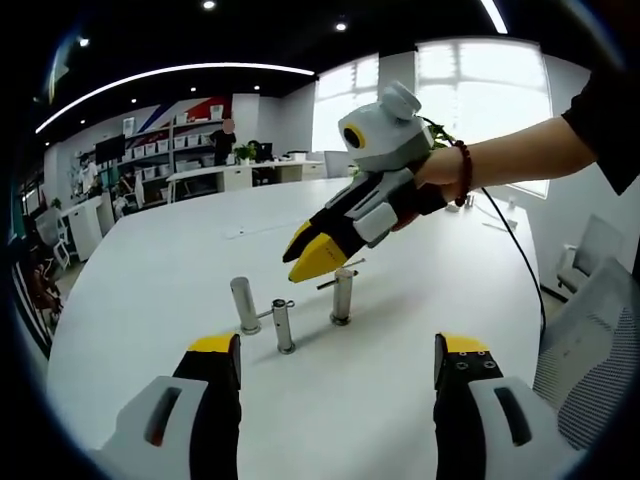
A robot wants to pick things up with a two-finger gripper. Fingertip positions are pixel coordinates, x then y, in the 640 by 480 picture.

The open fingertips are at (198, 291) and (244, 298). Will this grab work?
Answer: No

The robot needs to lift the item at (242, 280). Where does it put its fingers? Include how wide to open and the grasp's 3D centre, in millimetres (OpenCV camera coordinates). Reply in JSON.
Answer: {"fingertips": [[226, 309], [263, 301]], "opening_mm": 42, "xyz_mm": [-92, 65, 202]}

